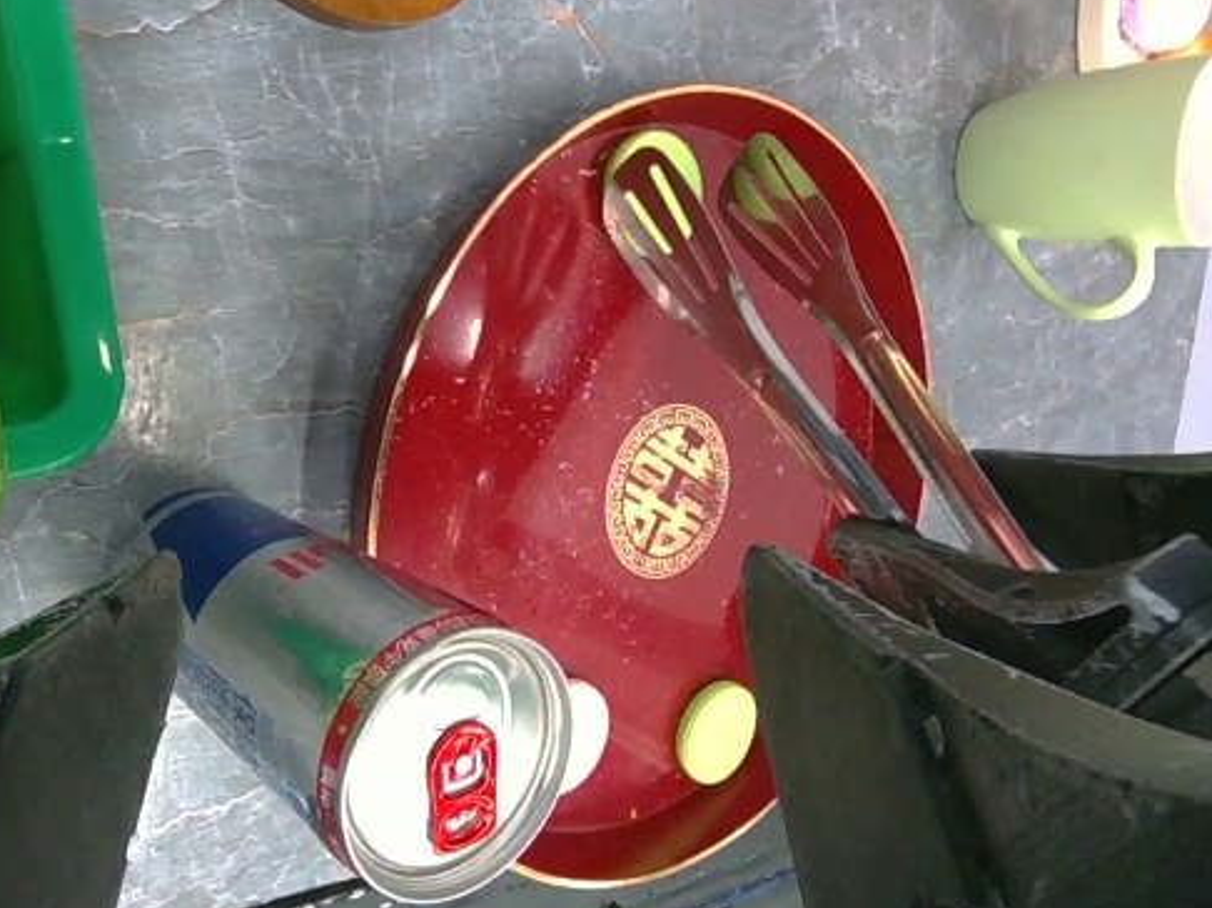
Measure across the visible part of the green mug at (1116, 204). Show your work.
Physical span ≈ 10.7 cm
Edge pixels: (1093, 74), (1134, 307)
Span in pixels = √((1134 − 1093)² + (307 − 74)²) = 237 px
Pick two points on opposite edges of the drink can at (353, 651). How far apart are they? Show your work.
Physical span ≈ 4.7 cm
Edge pixels: (282, 795), (393, 572)
Span in pixels = √((393 − 282)² + (795 − 572)²) = 249 px
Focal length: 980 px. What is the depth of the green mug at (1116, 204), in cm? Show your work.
Depth = focal length × physical span ÷ span in pixels = 980 × 10.7 ÷ 237 = 44.2 cm
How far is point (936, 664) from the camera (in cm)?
9.5
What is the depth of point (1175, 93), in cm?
40.0
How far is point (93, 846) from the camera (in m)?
0.115
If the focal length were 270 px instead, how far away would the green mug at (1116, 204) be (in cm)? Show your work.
Depth = focal length × physical span ÷ span in pixels = 270 × 10.7 ÷ 237 = 12.2 cm
